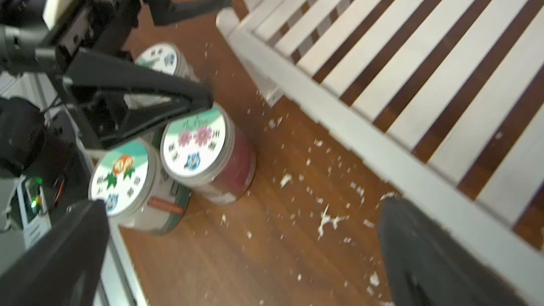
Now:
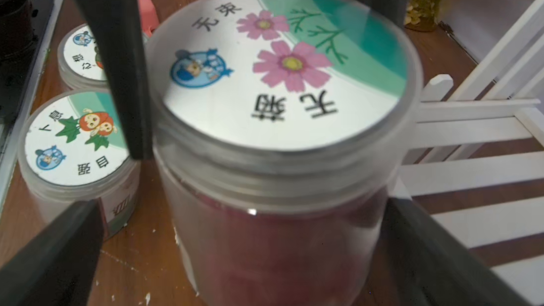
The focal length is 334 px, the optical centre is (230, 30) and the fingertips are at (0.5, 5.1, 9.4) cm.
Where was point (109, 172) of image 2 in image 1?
[143, 182]
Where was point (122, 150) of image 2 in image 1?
[143, 165]
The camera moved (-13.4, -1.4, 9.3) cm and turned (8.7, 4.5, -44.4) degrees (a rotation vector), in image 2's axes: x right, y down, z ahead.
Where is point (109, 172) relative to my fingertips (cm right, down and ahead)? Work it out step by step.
Same point in image 1: (143, 182)
Lens distortion: small, but non-square pixels can throw off triangulation
Depth: about 24.6 cm
Right of the camera: about -9.0 cm
Down from the camera: about 9.8 cm
From the fingertips = (right, down, depth) - fingertips = (-9.0, 9.8, 24.6) - (0.5, 5.1, 9.4) = (-9.5, 4.7, 15.2) cm
Between the fingers? no
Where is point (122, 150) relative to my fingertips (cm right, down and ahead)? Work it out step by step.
Same point in image 1: (143, 165)
Lens distortion: small, but non-square pixels can throw off triangulation
Depth: about 26.0 cm
Right of the camera: about -8.5 cm
Down from the camera: about 8.8 cm
From the fingertips = (right, down, depth) - fingertips = (-8.5, 8.8, 26.0) - (0.5, 5.1, 9.4) = (-9.0, 3.7, 16.6) cm
Between the fingers? no
